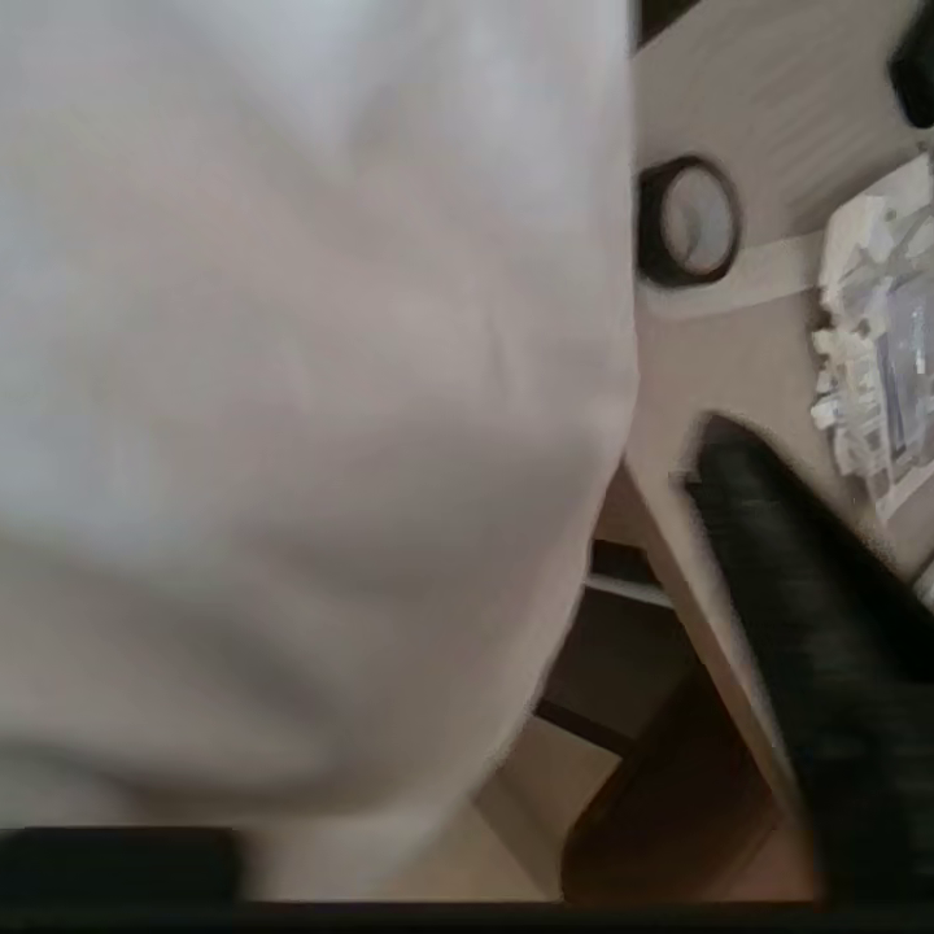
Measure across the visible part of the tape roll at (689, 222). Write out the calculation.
Real size ≈ 5.7 cm
Edge pixels: (689, 155), (689, 287)
Apparent size = 287 − 155 = 132 px
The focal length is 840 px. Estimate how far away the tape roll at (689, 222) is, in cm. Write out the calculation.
Distance = focal length × real size / apparent size = 840 × 5.7 / 132 = 36.3 cm
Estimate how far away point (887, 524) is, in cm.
48.6
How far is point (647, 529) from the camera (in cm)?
38.5
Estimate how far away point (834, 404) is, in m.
0.438
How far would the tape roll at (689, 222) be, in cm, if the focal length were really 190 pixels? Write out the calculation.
Distance = focal length × real size / apparent size = 190 × 5.7 / 132 = 8.2 cm
